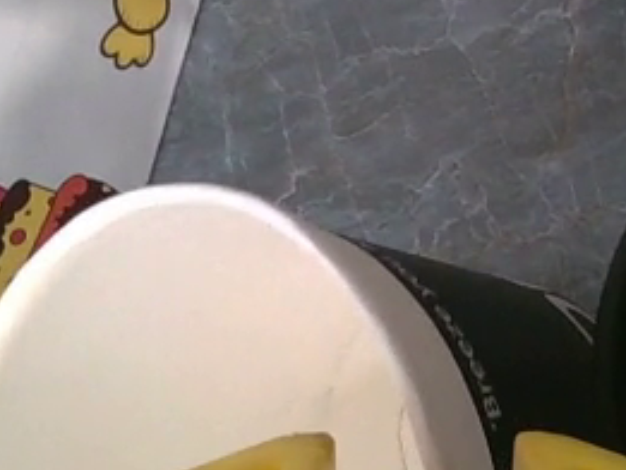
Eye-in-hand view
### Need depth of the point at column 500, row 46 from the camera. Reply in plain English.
The camera is separated from the point at column 500, row 46 by 21.7 cm.

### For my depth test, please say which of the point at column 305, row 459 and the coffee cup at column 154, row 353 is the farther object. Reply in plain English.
Between the point at column 305, row 459 and the coffee cup at column 154, row 353, the more distant from the lens is the coffee cup at column 154, row 353.

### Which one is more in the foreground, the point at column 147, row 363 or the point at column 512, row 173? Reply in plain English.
Of the point at column 147, row 363 and the point at column 512, row 173, the one in front from the camera's view is the point at column 147, row 363.

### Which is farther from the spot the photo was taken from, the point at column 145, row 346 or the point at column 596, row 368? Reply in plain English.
Of the two, the point at column 145, row 346 and the point at column 596, row 368, the farther is the point at column 145, row 346.

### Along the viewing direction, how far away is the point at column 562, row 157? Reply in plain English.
The distance from the camera to the point at column 562, row 157 is 20.6 cm.

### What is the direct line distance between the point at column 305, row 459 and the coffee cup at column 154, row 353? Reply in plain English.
The distance separating the point at column 305, row 459 and the coffee cup at column 154, row 353 is roughly 6.9 cm.

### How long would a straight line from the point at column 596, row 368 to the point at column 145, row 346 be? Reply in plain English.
The distance separating the point at column 596, row 368 and the point at column 145, row 346 is roughly 6.9 cm.

